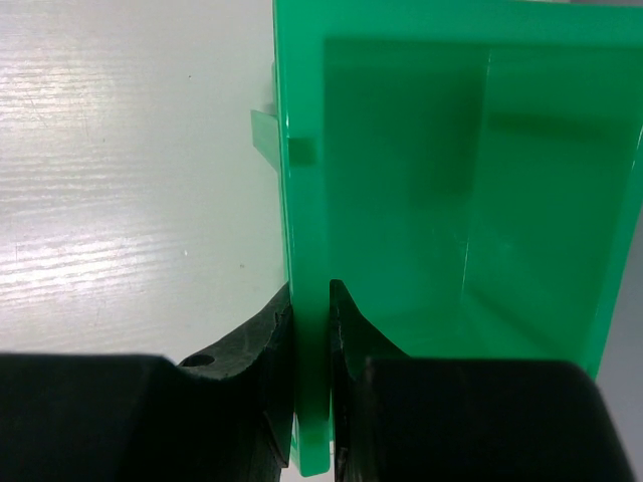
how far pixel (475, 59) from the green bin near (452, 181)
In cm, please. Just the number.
5.7
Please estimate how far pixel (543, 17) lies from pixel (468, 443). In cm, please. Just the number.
10.7
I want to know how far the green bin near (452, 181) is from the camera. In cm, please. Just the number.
20.1
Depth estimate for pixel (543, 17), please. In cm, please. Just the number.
9.8
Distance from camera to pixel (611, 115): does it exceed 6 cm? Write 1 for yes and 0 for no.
1
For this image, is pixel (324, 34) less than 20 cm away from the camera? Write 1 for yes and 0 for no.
1
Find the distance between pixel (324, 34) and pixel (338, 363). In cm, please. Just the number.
7.0
